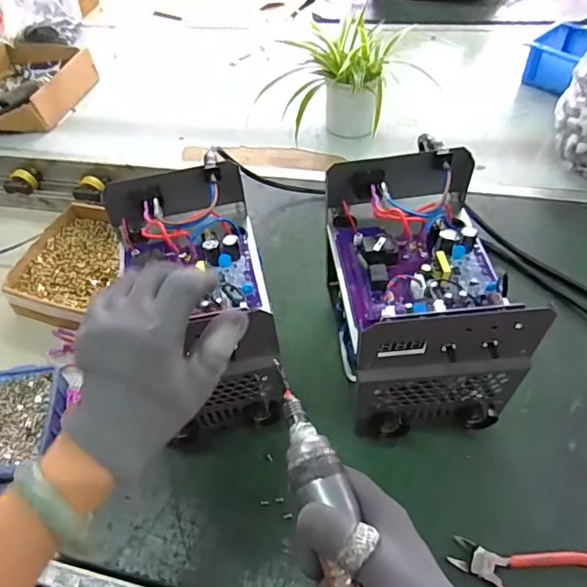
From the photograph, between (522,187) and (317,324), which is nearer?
(317,324)

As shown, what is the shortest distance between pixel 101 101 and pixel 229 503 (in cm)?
85.9

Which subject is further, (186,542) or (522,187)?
(522,187)

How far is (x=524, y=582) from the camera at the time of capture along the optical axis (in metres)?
0.484

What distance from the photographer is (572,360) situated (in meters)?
0.578

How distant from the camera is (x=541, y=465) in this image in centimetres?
51.2

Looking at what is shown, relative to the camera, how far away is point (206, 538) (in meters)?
0.484

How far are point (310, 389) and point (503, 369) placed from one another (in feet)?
0.692

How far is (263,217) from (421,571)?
1.769 ft

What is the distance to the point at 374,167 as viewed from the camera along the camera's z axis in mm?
525

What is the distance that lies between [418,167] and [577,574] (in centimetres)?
41.4

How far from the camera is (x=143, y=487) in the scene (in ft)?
1.655

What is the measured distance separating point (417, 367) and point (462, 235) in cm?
13.6

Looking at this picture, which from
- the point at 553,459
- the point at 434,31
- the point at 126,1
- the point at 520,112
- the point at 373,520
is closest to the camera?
the point at 373,520

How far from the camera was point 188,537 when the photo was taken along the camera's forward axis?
1.589 ft

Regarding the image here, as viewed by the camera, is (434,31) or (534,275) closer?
(534,275)

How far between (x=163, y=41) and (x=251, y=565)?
1116 mm

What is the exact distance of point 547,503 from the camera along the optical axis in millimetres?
489

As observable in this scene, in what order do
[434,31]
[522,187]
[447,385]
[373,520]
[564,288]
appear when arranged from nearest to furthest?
1. [373,520]
2. [447,385]
3. [564,288]
4. [522,187]
5. [434,31]

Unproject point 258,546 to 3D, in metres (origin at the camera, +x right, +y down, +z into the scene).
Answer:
(-0.034, 0.246, 0.474)

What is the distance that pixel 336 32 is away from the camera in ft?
2.773

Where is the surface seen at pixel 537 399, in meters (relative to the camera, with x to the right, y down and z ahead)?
(0.259, 0.115, 0.548)

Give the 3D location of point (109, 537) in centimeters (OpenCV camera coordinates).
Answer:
(-18.4, 24.4, 48.1)
